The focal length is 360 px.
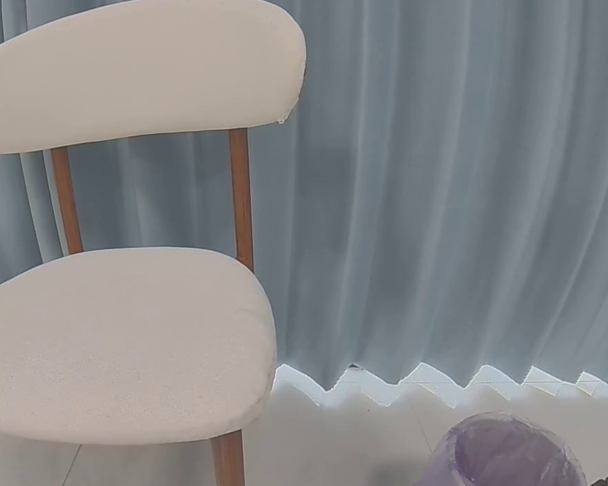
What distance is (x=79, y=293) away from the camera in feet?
1.205

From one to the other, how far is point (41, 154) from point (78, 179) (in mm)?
92

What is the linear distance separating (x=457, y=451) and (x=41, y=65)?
784 mm

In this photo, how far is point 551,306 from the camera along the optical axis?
854 millimetres

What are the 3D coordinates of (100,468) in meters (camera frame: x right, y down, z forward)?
(-0.407, 0.439, 0.544)

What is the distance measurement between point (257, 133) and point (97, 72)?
0.956ft

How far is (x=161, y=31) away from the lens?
0.410 meters

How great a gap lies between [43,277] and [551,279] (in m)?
1.075

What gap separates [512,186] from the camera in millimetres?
751

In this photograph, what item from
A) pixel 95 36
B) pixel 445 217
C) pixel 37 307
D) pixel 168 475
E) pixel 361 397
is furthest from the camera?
pixel 361 397

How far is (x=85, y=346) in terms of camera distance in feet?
0.895

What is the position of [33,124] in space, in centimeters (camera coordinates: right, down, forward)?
(-35.5, -18.8, 41.5)

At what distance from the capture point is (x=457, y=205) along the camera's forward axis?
0.777 metres

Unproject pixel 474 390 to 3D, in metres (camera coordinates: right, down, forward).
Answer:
(0.495, 0.383, 0.922)

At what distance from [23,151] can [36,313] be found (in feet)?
0.879

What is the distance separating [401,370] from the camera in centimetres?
84.2

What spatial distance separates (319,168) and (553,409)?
918 millimetres

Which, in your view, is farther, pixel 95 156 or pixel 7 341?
pixel 95 156

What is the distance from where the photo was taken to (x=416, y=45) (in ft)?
2.169

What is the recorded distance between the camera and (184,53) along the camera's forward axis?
1.387ft

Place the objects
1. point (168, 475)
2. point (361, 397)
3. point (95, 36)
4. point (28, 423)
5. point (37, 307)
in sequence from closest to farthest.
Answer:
1. point (28, 423)
2. point (37, 307)
3. point (95, 36)
4. point (168, 475)
5. point (361, 397)

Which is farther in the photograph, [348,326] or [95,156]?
[348,326]

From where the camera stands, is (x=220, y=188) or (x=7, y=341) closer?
(x=7, y=341)
